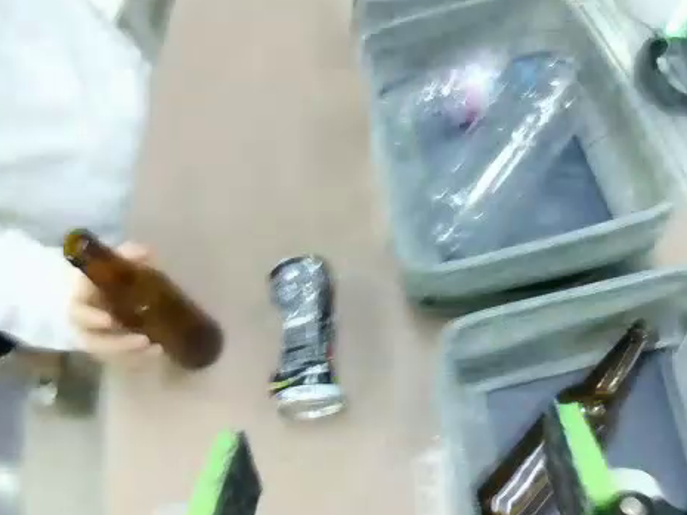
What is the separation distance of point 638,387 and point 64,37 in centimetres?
72.1

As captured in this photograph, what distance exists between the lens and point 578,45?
0.465 m

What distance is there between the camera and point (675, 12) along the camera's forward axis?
2.201ft

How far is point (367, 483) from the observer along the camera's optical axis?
39.9cm

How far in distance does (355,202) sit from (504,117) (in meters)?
0.171

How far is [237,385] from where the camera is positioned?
0.469 metres

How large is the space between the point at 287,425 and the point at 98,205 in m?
0.401

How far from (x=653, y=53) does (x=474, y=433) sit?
0.654m

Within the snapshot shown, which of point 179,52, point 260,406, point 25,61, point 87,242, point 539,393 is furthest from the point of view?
point 179,52

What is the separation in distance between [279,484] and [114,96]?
1.785ft

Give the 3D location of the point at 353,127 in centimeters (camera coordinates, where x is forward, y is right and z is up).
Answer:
(58.4, 1.1, 14.4)

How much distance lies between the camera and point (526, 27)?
0.518m

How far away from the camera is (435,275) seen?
0.378 meters

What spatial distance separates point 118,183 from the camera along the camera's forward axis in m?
0.663

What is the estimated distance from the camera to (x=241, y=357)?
0.482m

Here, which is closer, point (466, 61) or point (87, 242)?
point (87, 242)

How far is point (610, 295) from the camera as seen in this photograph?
0.354 m

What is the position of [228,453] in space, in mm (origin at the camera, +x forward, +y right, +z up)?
(121, -28, -47)

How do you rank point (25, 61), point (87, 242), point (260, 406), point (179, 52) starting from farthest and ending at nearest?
point (179, 52), point (25, 61), point (260, 406), point (87, 242)

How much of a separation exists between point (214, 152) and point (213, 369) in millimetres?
269

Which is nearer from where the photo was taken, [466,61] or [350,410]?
[350,410]

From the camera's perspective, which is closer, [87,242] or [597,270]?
[87,242]

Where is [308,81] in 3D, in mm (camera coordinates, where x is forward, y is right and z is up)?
(641, -45, 218)
